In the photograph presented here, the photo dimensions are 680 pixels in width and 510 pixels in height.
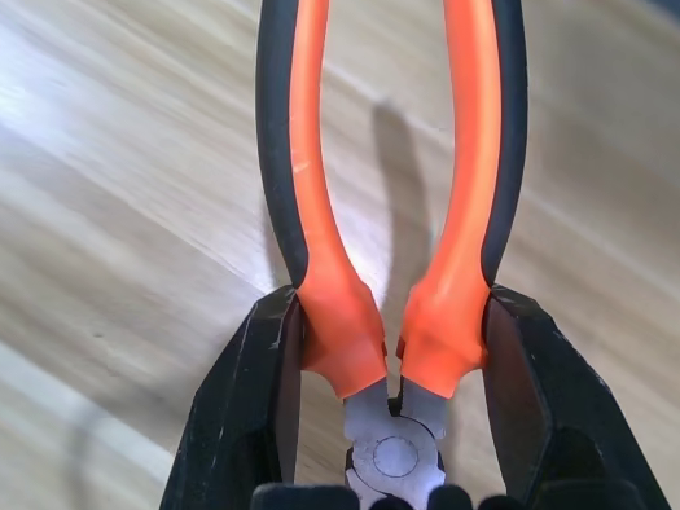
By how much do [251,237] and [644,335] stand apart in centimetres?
13.6

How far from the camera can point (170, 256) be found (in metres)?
0.162

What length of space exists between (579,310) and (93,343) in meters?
0.156

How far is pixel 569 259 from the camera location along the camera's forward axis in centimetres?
17.3

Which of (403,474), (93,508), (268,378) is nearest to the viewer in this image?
(268,378)

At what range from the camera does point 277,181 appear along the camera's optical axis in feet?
0.343

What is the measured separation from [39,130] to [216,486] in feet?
0.484

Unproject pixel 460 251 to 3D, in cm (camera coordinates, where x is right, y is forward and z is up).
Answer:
(2.4, 10.3, 0.1)

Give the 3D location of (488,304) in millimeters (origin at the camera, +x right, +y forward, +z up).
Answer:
(32, 108, -11)

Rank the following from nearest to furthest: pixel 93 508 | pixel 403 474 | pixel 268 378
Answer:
pixel 268 378 < pixel 403 474 < pixel 93 508

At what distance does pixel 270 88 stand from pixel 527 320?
0.067 meters

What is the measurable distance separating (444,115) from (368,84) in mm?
29

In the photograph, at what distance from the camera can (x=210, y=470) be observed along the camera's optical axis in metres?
0.070

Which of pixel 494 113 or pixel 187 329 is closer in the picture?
pixel 494 113

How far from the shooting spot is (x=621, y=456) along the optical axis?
0.071m

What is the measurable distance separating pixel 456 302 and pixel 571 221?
0.094 m

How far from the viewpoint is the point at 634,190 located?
180mm

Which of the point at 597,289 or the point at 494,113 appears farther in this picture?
the point at 597,289

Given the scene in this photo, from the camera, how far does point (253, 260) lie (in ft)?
0.536

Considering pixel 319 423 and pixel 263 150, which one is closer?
pixel 263 150

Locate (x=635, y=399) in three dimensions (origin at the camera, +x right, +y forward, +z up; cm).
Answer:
(9.8, 16.4, -4.8)

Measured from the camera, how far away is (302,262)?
0.107m

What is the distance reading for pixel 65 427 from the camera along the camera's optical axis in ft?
0.483
